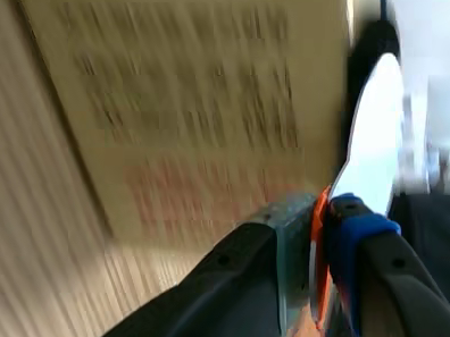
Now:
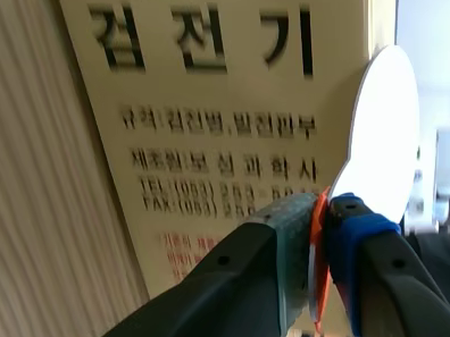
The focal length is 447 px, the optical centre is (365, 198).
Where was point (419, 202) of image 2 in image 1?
[409, 153]
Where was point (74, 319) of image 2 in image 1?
[22, 251]
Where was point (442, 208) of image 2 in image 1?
[432, 158]
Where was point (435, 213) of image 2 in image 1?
[426, 163]
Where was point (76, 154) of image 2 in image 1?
[10, 63]
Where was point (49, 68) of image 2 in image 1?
out of view
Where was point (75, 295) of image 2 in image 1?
[22, 225]
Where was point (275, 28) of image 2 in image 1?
out of view
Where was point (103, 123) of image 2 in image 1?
[41, 25]
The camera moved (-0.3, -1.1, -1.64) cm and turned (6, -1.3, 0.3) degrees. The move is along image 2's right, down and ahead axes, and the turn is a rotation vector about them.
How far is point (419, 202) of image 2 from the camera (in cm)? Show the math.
Match in image 1: (409, 153)
Lens distortion: small
Without the rotation = (409, 153) rotated by (-6, 1.3, -0.3) degrees = (419, 200)
Parallax in y = 200 - 202 = -2 px, too small to triangulate
Depth by eye ≈ 253.8 cm
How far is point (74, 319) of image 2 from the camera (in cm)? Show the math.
Match in image 1: (22, 251)
Lens distortion: too large to triangulate
Depth by eye ≈ 16.1 cm
